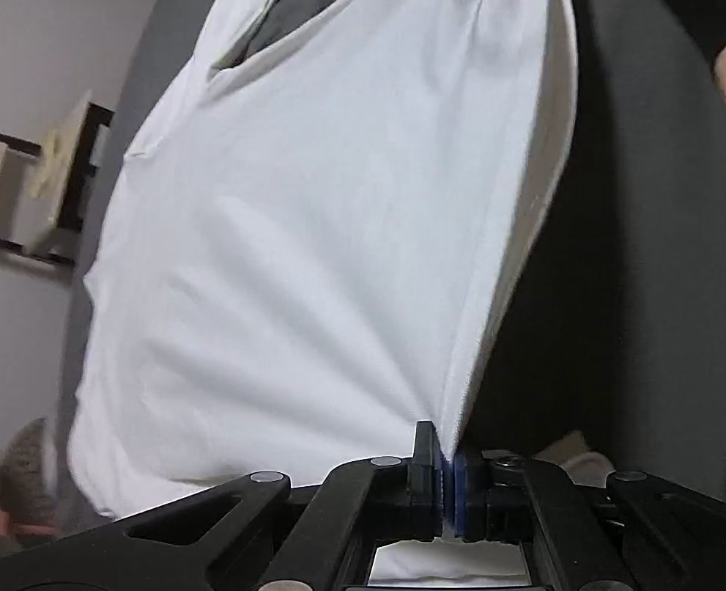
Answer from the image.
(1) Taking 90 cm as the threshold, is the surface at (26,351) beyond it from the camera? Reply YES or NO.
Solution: YES.
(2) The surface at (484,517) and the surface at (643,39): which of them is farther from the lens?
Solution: surface at (643,39)
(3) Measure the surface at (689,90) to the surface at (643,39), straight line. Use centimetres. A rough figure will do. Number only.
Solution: 4
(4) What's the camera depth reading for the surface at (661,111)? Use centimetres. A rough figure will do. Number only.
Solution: 22
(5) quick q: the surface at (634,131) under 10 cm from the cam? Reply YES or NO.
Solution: NO.
